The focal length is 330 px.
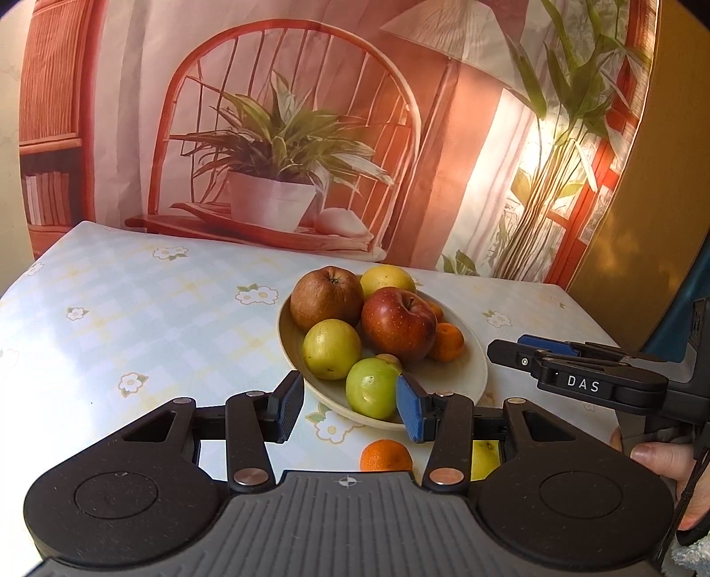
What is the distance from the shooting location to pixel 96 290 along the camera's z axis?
0.902ft

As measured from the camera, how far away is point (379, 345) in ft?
0.887

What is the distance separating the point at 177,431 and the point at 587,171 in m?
0.766

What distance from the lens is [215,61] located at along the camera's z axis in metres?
0.346

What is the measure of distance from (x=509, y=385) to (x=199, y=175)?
1.667 feet

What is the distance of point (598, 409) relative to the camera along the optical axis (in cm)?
30.2

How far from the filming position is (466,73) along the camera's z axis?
15.68 inches

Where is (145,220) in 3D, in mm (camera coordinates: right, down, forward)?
(-345, -136, 478)

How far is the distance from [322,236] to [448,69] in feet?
1.115

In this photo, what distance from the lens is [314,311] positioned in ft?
0.888

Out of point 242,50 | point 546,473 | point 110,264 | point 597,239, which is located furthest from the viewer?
point 597,239

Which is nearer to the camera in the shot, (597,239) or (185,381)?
(185,381)

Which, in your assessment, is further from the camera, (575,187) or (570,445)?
(575,187)

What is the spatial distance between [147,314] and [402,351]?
0.769 feet

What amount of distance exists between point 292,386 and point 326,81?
43.2 centimetres

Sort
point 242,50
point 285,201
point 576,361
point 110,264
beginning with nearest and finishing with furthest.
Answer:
point 576,361, point 110,264, point 242,50, point 285,201

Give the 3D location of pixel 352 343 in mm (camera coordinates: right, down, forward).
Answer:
(3, 32, 247)

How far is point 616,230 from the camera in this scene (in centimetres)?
57.8

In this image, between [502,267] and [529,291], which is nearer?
[529,291]

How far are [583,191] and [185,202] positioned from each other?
77.1 centimetres

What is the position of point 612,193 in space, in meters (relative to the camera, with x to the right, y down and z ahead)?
(0.600, -0.243, 0.544)

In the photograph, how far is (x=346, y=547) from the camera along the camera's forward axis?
4.2cm

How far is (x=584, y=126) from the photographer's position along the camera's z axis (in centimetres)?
45.9
